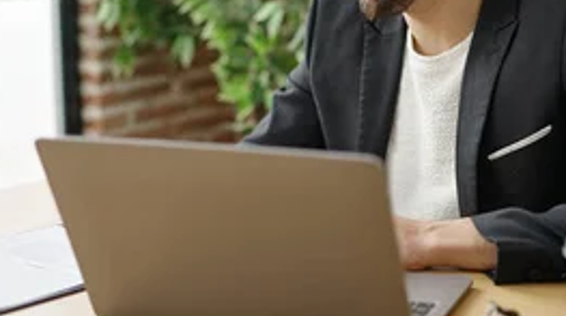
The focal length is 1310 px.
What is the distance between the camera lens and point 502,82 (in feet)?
5.65

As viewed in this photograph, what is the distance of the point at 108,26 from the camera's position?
352cm

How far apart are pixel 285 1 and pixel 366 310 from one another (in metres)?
2.33

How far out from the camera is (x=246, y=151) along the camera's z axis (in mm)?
1138

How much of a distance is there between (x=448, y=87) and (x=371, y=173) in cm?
76

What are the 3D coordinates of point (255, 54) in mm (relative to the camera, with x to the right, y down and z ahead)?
(-73, -269, 3410)

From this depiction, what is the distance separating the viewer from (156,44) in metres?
3.66

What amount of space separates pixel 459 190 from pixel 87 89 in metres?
2.08

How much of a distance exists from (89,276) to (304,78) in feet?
2.36

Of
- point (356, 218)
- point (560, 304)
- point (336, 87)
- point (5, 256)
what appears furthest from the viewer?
point (336, 87)

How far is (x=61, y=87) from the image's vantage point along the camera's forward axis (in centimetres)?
366

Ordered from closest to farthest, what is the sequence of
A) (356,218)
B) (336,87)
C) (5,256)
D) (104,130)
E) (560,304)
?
(356,218)
(560,304)
(5,256)
(336,87)
(104,130)

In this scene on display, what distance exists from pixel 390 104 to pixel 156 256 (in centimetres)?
69

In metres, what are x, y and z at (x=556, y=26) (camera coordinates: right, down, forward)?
(0.36, -0.17, 1.70)

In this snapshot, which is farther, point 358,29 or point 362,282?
point 358,29

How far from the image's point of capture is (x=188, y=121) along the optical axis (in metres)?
3.90

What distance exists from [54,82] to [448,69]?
6.66ft

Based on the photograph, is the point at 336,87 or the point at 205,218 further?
the point at 336,87

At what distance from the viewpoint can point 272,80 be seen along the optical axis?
3368 millimetres

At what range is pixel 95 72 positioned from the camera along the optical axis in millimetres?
3632

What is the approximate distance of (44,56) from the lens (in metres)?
3.64

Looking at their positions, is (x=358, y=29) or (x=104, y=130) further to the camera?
(x=104, y=130)

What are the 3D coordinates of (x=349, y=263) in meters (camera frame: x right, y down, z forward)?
(0.06, 0.09, 1.15)
